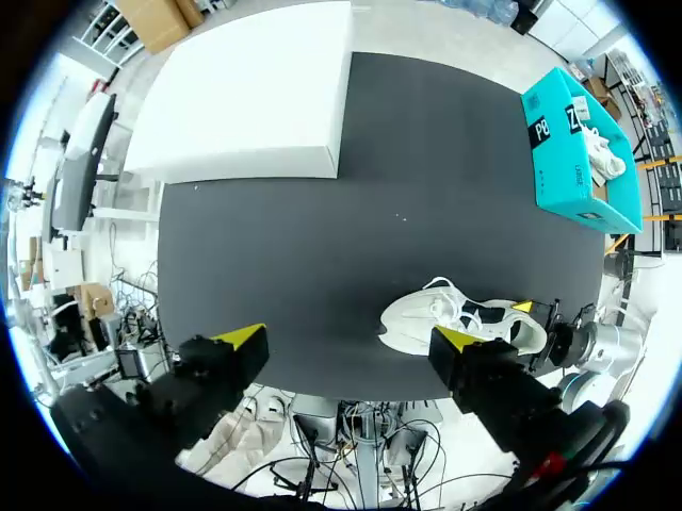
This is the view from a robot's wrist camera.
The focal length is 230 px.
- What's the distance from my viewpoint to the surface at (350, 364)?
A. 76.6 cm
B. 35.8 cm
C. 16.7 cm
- B.
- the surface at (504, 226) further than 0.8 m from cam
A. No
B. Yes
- A.
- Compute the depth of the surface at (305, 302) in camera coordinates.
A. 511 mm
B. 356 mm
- B.
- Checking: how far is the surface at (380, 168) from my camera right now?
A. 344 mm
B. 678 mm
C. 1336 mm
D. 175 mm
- A.
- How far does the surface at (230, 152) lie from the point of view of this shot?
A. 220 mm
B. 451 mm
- A.
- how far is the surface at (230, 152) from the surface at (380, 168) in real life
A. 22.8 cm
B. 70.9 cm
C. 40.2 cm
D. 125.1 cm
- A.
